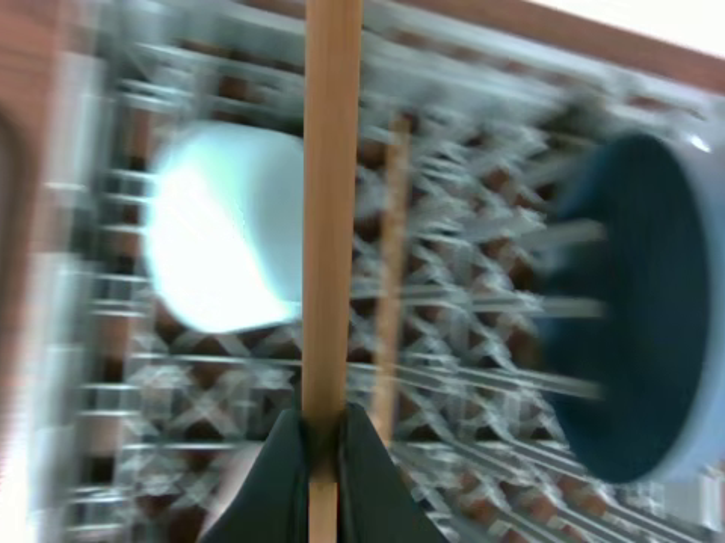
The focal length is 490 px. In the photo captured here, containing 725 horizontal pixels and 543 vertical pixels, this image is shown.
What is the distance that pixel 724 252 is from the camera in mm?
215

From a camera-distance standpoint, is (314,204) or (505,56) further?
(505,56)

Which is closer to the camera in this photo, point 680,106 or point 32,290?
point 32,290

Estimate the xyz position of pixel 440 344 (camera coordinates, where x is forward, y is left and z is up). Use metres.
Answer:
(0.377, -0.057, -0.055)

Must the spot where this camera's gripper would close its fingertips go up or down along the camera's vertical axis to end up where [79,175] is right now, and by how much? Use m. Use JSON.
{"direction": "up", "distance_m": 0.079}

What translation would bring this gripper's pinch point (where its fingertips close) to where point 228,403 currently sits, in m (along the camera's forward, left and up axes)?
(0.221, 0.078, -0.053)

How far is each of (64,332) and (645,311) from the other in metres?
0.319

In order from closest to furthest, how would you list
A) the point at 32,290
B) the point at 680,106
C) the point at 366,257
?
the point at 32,290
the point at 366,257
the point at 680,106

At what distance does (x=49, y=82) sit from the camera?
11.73 inches

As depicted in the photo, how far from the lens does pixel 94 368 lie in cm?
27.9

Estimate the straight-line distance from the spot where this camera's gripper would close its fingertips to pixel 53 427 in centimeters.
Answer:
18.0

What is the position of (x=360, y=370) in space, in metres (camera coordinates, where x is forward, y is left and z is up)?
(0.350, 0.002, -0.070)

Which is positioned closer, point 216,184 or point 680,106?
point 216,184

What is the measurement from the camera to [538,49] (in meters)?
0.323

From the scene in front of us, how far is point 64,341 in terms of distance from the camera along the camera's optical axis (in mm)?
212

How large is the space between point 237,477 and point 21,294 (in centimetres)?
17.9

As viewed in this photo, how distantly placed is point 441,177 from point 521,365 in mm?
162

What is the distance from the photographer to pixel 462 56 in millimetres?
329

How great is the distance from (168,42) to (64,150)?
130 mm

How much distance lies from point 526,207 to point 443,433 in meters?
0.193

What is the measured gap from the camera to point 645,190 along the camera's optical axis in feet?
0.984

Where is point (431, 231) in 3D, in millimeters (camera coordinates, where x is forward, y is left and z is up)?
(383, -51, 31)

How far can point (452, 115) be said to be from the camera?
1.266 feet

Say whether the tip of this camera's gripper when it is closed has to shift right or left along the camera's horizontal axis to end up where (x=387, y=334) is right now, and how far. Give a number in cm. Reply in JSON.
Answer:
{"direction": "right", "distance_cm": 2.7}

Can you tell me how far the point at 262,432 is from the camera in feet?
1.048

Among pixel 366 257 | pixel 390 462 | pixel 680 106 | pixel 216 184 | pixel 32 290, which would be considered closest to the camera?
pixel 390 462

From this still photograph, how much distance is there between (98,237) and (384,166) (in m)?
0.206
